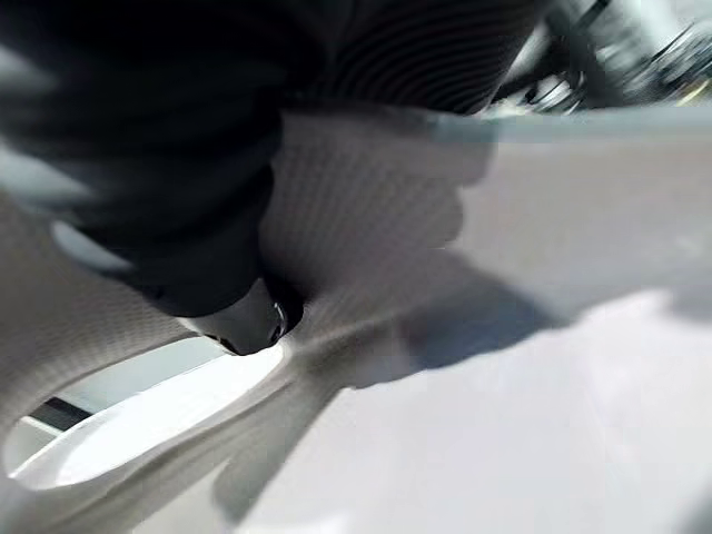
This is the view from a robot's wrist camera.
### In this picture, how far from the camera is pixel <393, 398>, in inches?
3.8

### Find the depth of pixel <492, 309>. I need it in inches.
3.8

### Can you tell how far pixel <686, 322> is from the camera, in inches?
3.2

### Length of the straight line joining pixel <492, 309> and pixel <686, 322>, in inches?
1.6

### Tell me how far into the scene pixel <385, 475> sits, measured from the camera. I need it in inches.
3.3

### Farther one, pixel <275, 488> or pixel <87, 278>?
pixel <275, 488>

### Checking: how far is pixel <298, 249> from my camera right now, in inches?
3.4

